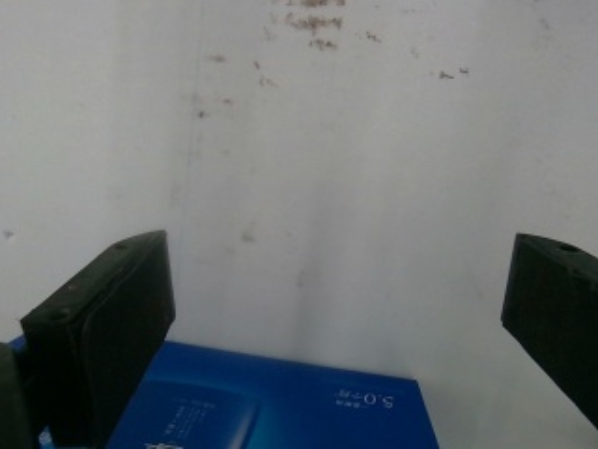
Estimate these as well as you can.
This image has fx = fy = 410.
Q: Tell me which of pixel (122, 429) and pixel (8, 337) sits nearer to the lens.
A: pixel (122, 429)
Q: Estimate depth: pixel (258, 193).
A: around 23.9 centimetres
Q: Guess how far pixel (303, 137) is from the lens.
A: around 23.1 centimetres
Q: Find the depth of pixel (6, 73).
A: around 23.7 centimetres
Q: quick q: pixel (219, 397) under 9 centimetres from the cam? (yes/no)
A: no
